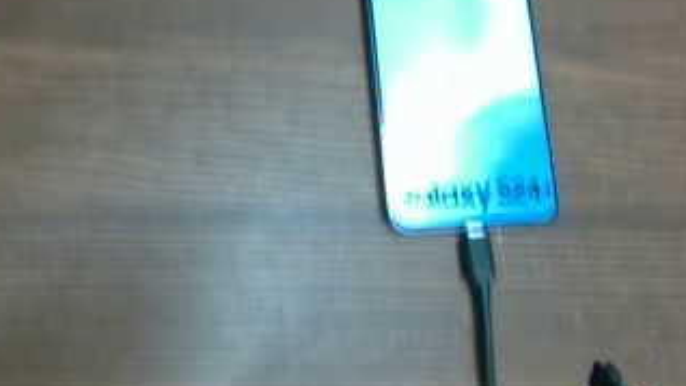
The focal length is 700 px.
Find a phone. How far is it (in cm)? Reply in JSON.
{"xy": [447, 1], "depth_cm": 31.2}
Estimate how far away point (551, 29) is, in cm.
32.5
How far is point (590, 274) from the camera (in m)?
0.303
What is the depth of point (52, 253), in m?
0.284
